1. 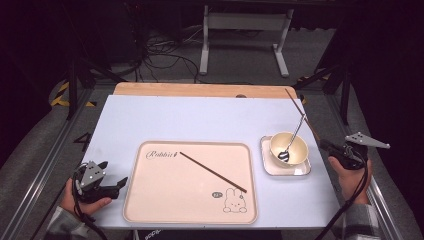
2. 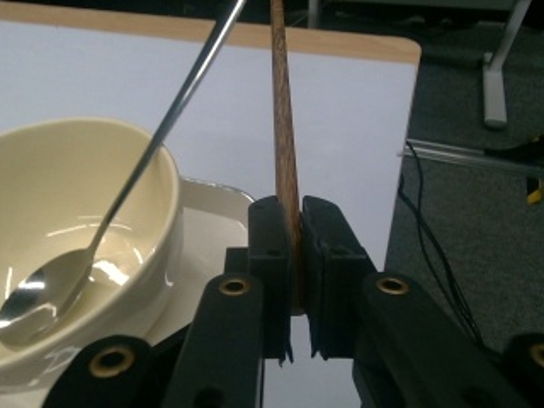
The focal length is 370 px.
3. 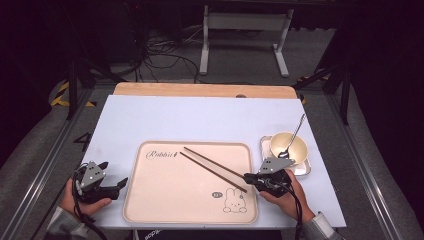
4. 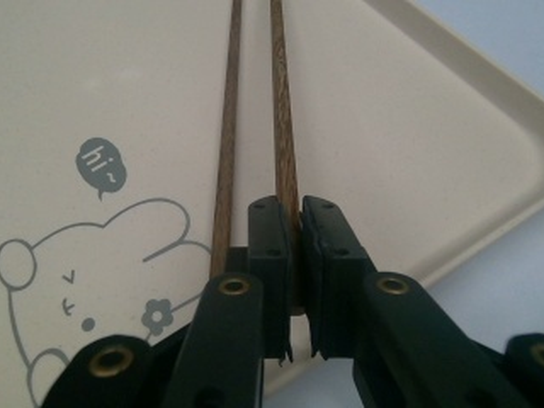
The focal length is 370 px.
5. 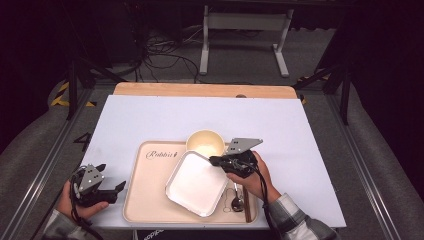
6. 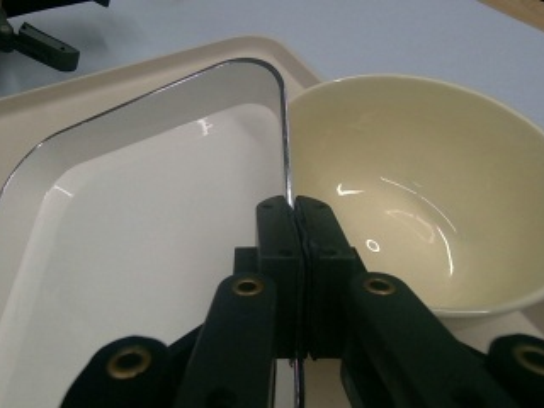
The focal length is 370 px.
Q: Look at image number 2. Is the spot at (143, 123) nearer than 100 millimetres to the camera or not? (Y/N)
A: N
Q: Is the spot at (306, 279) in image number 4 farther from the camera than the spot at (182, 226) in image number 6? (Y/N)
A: N
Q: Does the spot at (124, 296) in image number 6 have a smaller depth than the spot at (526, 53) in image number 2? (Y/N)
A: Y
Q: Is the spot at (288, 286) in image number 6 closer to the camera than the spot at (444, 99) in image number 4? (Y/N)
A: Y
